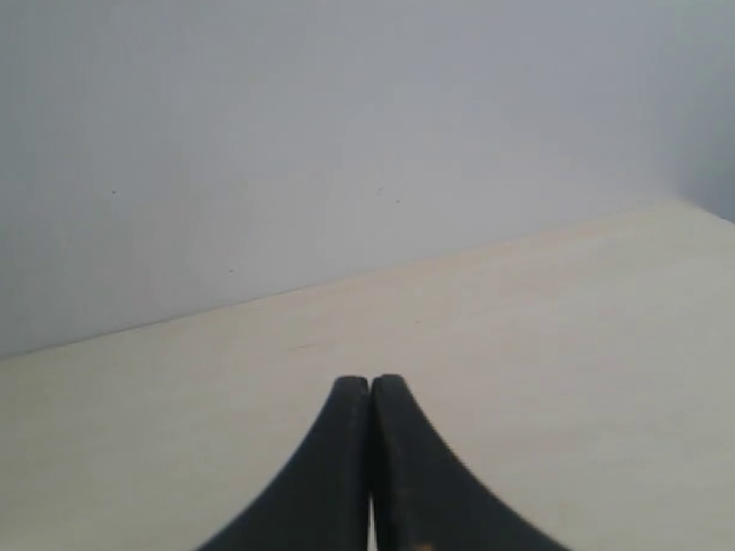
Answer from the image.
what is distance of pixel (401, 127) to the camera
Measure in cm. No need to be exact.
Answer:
66
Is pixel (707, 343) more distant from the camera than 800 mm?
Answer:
No
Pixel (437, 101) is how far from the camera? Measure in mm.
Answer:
652
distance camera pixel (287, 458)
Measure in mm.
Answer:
458
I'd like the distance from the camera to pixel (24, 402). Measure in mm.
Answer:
615
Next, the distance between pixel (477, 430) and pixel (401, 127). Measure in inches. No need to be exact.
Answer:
14
